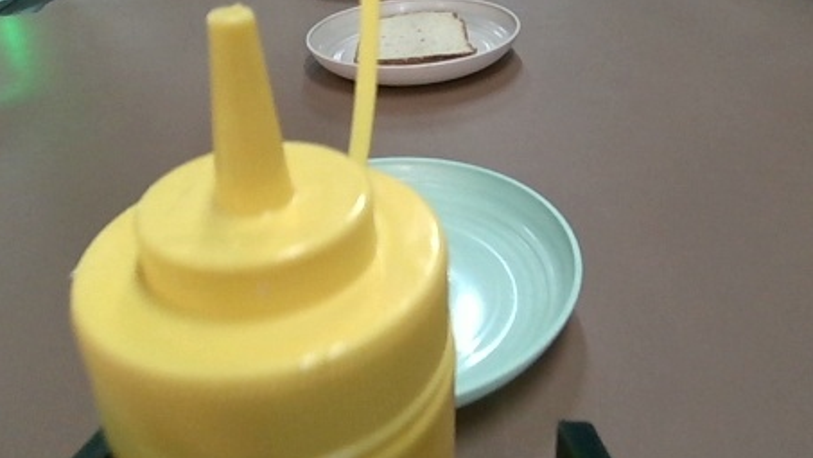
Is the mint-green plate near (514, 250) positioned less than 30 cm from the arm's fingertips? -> Yes
